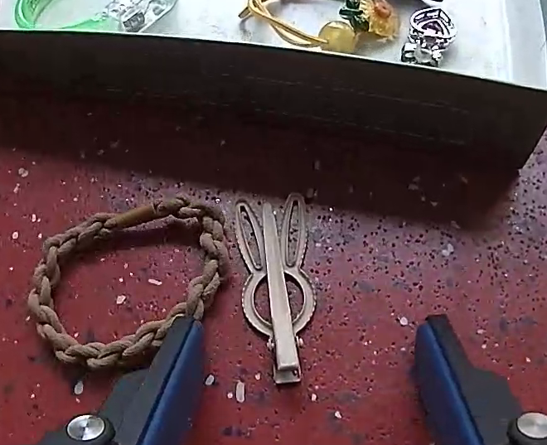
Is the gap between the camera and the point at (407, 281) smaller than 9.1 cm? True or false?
False.
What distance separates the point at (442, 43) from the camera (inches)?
6.8 in.
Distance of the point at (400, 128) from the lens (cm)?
14.9 cm.
